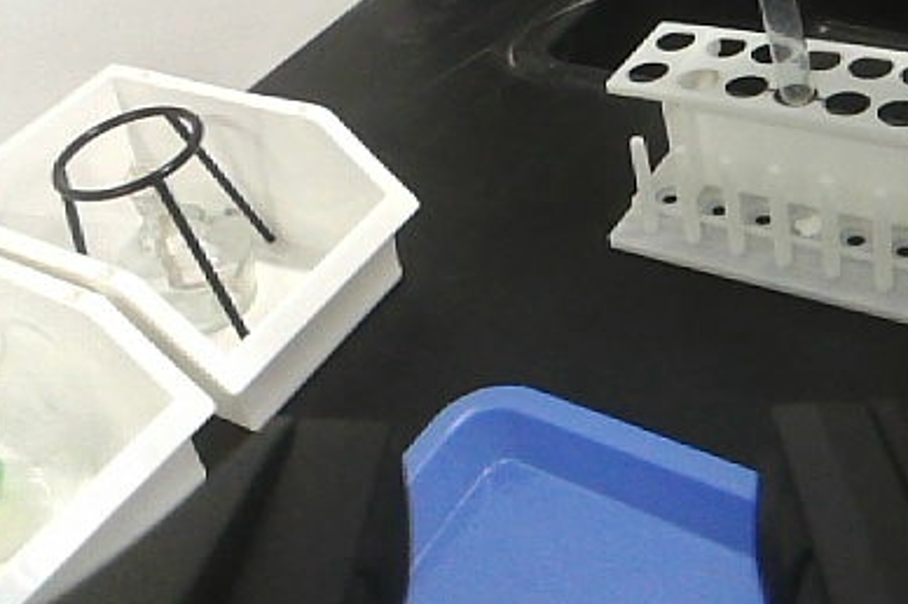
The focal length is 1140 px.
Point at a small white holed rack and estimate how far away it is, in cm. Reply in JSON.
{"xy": [836, 202], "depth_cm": 57.9}
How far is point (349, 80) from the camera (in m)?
0.882
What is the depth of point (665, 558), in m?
0.505
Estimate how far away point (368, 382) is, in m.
0.626
